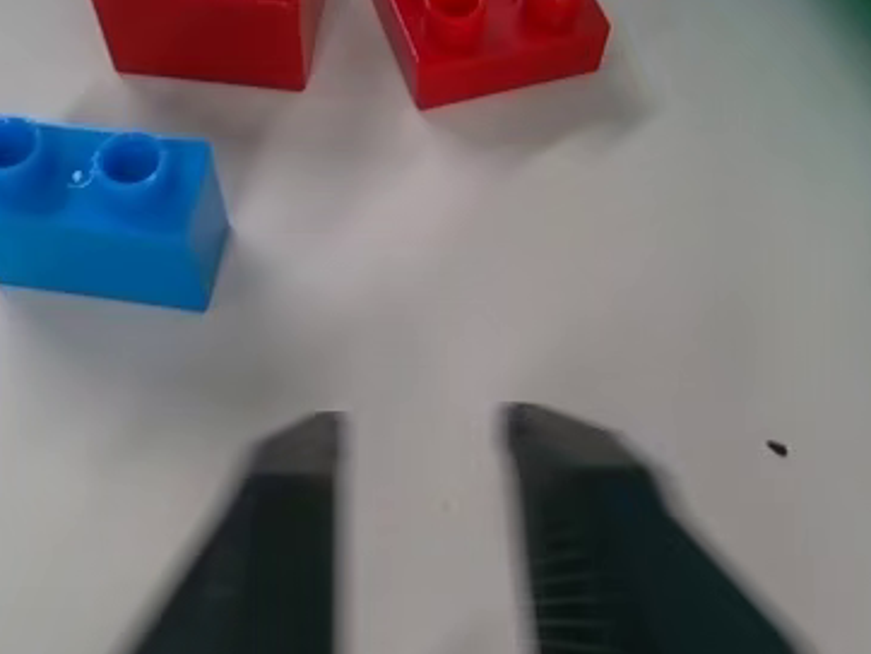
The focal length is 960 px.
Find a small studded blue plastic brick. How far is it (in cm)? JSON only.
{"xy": [63, 207], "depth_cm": 12.4}
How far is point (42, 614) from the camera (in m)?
0.12
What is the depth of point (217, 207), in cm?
13.6
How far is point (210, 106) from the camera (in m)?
0.16
